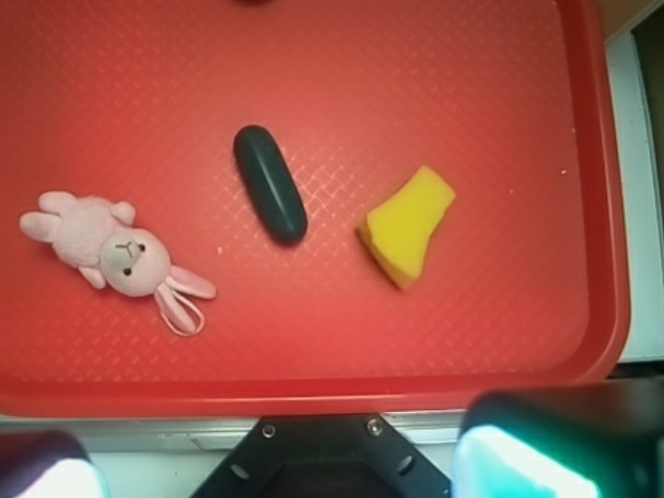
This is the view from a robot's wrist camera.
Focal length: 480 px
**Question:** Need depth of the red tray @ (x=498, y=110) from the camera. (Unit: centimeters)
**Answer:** around 31.6 centimeters

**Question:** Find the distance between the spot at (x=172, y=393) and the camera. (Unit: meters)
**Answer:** around 0.260 meters

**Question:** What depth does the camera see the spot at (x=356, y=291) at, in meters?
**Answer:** around 0.288 meters

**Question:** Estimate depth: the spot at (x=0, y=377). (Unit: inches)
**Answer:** around 10.0 inches

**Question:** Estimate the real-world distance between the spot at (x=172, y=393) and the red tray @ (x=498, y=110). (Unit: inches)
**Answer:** around 10.4 inches

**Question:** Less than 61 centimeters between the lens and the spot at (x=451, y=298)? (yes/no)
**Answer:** yes

